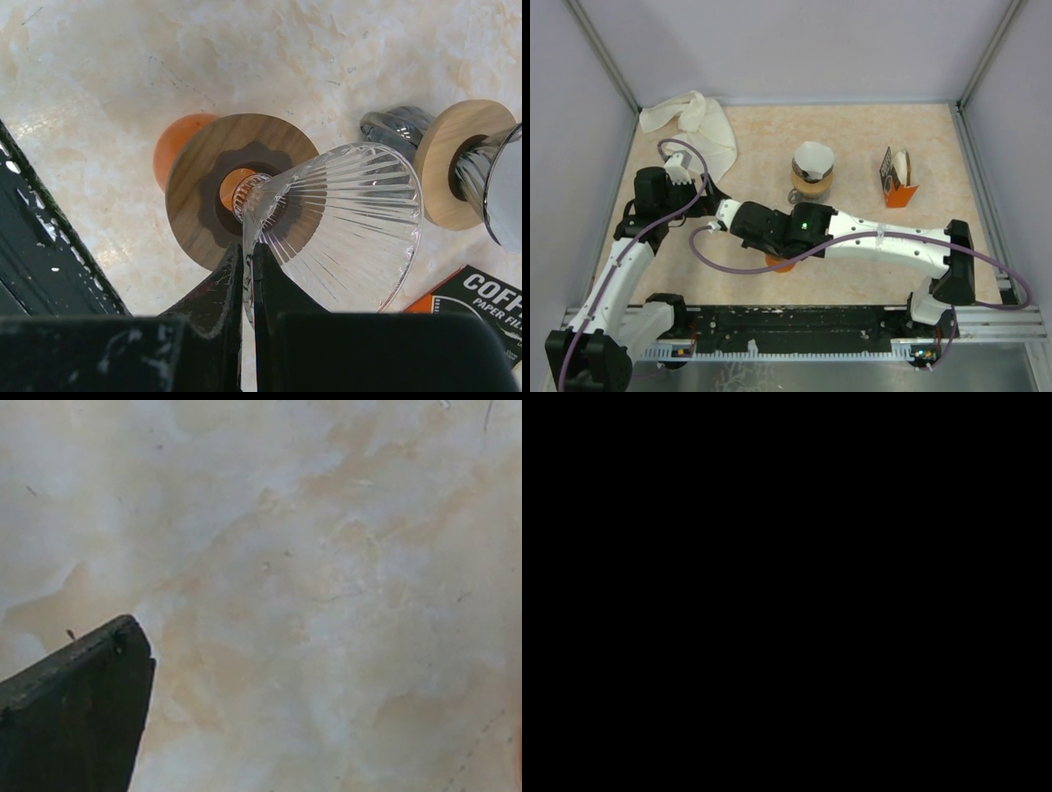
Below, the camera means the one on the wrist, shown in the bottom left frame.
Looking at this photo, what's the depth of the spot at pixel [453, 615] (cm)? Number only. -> 32.6
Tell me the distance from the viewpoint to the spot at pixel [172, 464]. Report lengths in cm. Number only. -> 29.5
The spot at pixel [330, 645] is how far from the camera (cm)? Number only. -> 31.1
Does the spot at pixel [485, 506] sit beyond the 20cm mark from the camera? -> yep
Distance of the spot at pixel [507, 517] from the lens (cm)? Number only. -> 33.4
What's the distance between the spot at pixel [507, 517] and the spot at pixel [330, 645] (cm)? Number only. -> 9.6
